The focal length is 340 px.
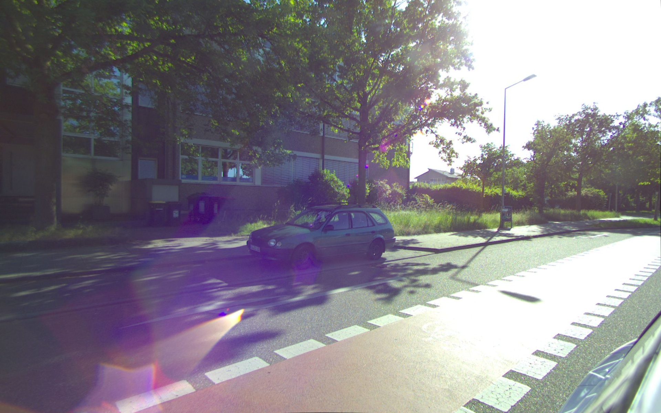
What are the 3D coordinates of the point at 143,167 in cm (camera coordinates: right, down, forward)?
(-977, -180, 1830)

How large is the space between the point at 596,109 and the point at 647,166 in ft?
43.5

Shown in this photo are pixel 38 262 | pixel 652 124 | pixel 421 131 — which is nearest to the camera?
pixel 38 262

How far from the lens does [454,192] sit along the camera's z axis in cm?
2825

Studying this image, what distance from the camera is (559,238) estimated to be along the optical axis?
15.4m

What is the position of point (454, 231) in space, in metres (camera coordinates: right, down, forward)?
(6.12, 1.34, 16.26)

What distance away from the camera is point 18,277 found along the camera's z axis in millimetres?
5987

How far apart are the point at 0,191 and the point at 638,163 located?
46.2 metres

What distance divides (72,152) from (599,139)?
163ft

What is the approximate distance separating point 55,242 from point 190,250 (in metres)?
3.16

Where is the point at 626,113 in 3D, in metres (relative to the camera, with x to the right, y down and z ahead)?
(27.91, -7.96, 31.71)

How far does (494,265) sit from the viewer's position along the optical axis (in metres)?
8.45

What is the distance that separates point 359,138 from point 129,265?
1147cm

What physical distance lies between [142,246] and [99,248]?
964mm

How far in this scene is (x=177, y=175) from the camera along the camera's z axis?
18732 mm

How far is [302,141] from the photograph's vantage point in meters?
24.1

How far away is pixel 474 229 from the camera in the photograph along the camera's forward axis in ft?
57.3

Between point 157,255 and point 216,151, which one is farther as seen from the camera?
point 216,151

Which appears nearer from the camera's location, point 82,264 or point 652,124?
point 82,264

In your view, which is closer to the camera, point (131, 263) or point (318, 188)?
point (131, 263)

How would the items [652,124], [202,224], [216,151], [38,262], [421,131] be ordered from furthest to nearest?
1. [652,124]
2. [216,151]
3. [421,131]
4. [202,224]
5. [38,262]

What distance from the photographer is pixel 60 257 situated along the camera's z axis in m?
7.55

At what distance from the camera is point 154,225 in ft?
46.7
